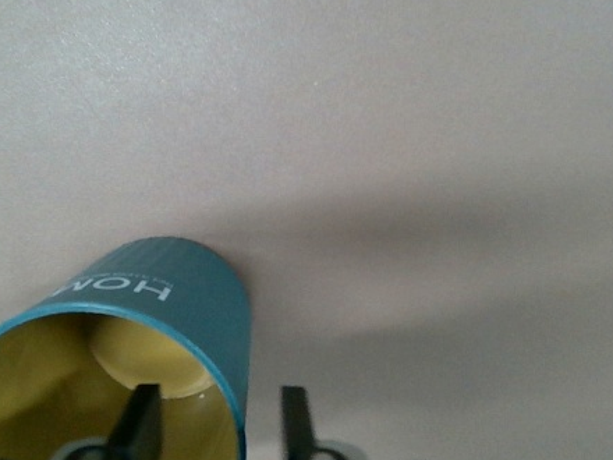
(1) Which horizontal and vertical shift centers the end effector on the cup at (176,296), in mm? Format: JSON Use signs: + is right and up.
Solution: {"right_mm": -15, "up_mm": 36}
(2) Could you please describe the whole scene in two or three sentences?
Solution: A teal cup with a yellowish inside and pale lettering lies on its side on a plain, light greyish surface. Two dark gripper fingers reach in from the bottom edge, one of them in front of the cup's opening. Soft shadows stretch across the surface to the right.
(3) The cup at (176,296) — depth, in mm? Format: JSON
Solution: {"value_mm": 167}
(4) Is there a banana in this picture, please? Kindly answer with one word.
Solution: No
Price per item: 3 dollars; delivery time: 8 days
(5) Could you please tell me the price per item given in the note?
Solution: 3 dollars per item
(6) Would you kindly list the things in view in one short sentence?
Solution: There is a cup, a pair of dark gripper fingers and a plain pale surface.
